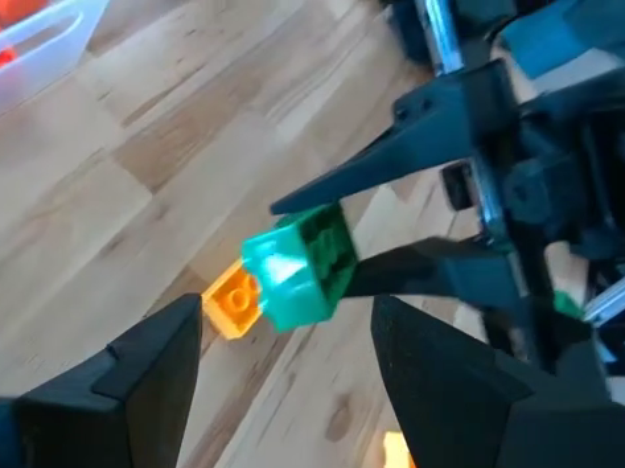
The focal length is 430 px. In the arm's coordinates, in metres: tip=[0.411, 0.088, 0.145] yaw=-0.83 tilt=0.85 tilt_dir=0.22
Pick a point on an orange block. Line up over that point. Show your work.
Orange block: at (231, 298)
Where the gripper would land: (134, 363)
Error right in the picture ≈ 0.049 m
Error up in the picture ≈ 0.039 m
Picture right, in the arm's axes = (cos(yaw), sin(yaw)) = (cos(-0.83), sin(-0.83)) = (0.675, -0.738)
Picture up, in the arm's axes = (-sin(yaw), cos(yaw)) = (0.738, 0.675)
Move = error right · picture right + error up · picture up = 0.049 · (0.675, -0.738) + 0.039 · (0.738, 0.675) = (0.062, -0.010) m
New position = tip + move = (0.411, 0.088) + (0.062, -0.010) = (0.473, 0.078) m
Distance to move = √(0.062² + (-0.010)²) = 0.063 m
Lined up already (within 0.02 m)? 0.063 ≥ 0.02, so no
